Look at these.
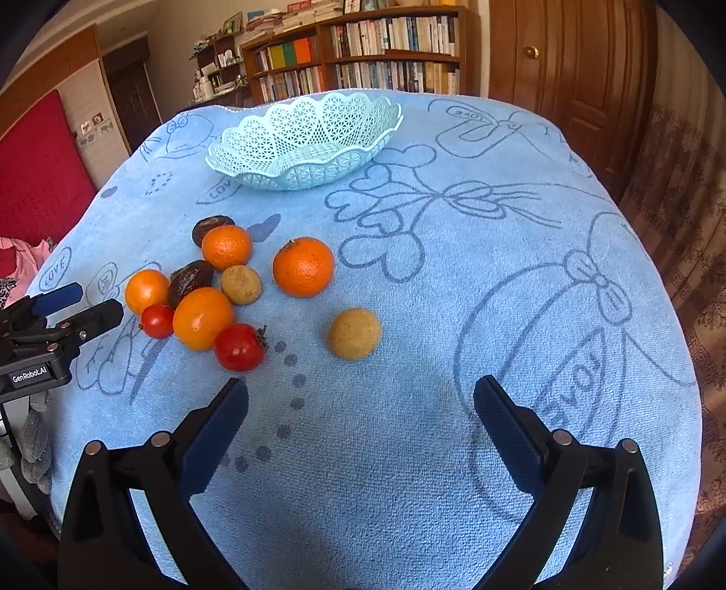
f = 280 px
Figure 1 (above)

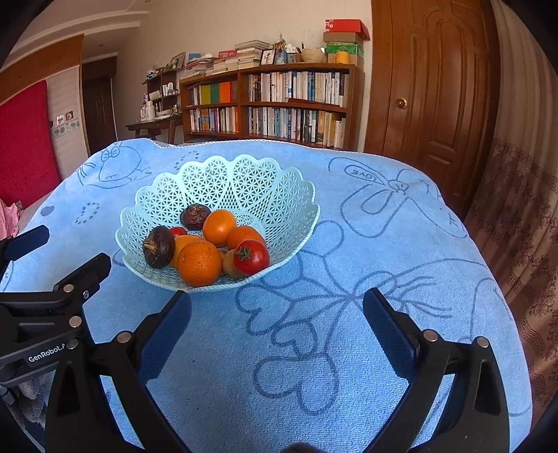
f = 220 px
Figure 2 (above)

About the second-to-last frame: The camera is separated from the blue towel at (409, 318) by 16.0 centimeters.
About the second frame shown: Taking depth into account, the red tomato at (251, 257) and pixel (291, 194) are 12.8 centimeters apart.
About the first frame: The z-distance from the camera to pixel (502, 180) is 24.6 centimeters.
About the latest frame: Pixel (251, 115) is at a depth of 142.9 centimeters.
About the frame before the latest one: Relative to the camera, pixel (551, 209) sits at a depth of 21.3 centimeters.
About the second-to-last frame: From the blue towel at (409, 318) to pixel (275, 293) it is 9.0 centimeters.
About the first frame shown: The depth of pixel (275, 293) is 18.2 centimeters.
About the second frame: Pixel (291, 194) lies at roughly 25.6 centimeters from the camera.
